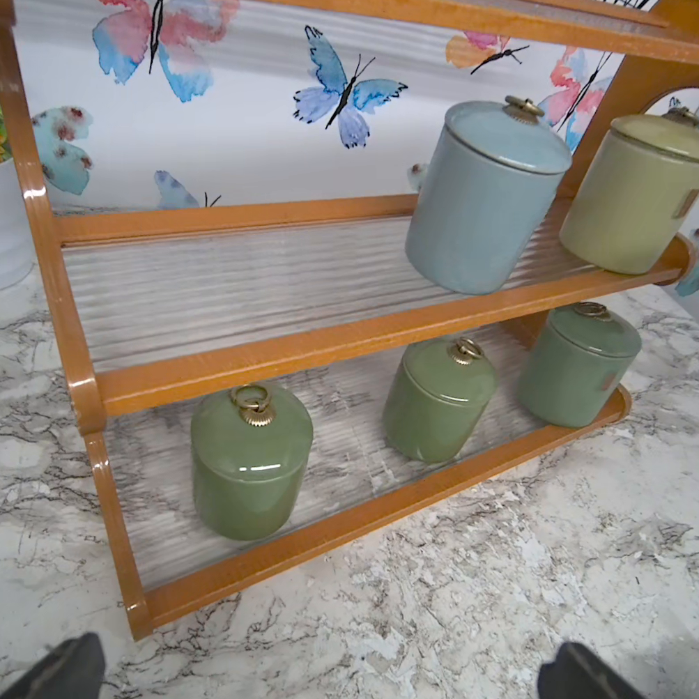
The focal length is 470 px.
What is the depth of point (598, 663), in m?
0.085
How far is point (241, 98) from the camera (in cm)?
53.6
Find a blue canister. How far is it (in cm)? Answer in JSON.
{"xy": [499, 166], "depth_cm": 25.8}
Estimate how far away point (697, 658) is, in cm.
34.6
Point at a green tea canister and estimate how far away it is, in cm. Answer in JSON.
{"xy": [587, 346], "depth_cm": 39.0}
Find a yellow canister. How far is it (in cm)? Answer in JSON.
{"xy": [656, 160], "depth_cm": 32.0}
